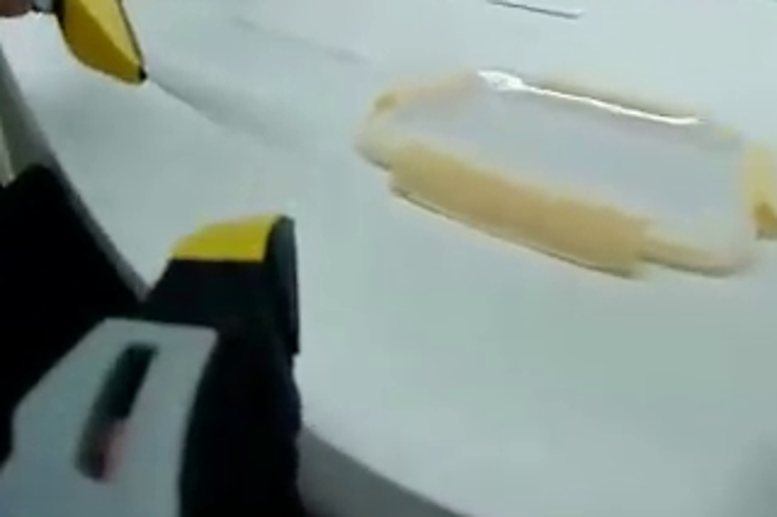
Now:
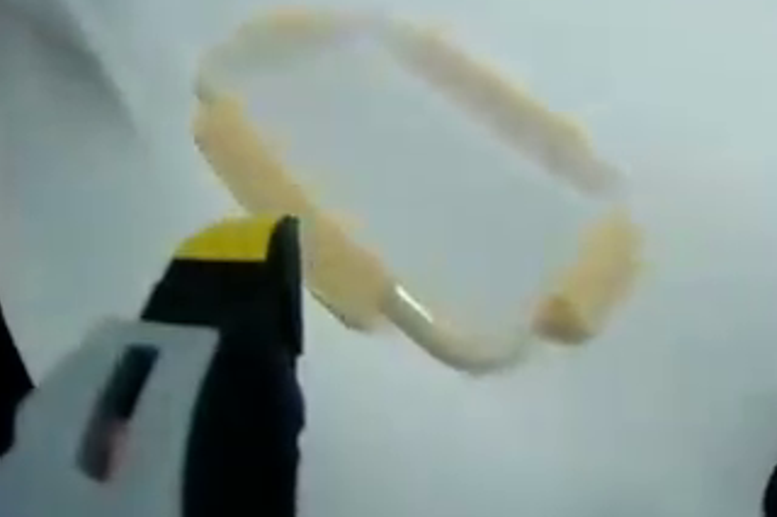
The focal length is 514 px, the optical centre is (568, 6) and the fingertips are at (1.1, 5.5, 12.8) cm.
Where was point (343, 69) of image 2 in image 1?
[495, 110]
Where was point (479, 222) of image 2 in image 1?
[666, 183]
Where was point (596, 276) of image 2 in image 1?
[769, 193]
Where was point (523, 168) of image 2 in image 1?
[672, 146]
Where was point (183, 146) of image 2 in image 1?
[389, 200]
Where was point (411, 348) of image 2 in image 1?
[675, 272]
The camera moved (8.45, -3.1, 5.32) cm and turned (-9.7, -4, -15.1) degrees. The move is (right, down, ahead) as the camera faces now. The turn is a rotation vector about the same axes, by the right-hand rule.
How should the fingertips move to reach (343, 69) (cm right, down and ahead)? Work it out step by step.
In image 1: (495, 110)
Lens distortion: too large to triangulate
Depth ≈ 26.1 cm
Right of the camera ≈ -12.3 cm
Down from the camera ≈ 3.4 cm
Offset = (right, down, depth) − fingertips = (-12.3, 3.4, 26.1) − (1.1, 5.5, 12.8) = (-13.4, -2.1, 13.3) cm
Between the fingers? no
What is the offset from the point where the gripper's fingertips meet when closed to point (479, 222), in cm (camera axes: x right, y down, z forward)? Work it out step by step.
In image 1: (666, 183)
Lens distortion: noticeable, but triangulation still works here
With the camera's turn undone = (666, 183) rotated by (9.7, 4, 15.1) degrees = (661, 116)
Disparity in x = 661 − 479 = 182 px
Pixels from centre = 661 − 568 = 93 px
Depth = (focal length × move right − pixels from centre × move ahead) ÷ disparity = (514 × 8.45 − 93 × 5.32) ÷ 182 = (4343.3 − 494.76) ÷ 182 = 3848.54 ÷ 182 = 21.1 cm
Right of the camera ≈ -3.9 cm
Down from the camera ≈ 9.5 cm
Offset = (right, down, depth) − fingertips = (-3.9, 9.5, 21.1) − (1.1, 5.5, 12.8) = (-5.0, 4.0, 8.3) cm
Between the fingers? no
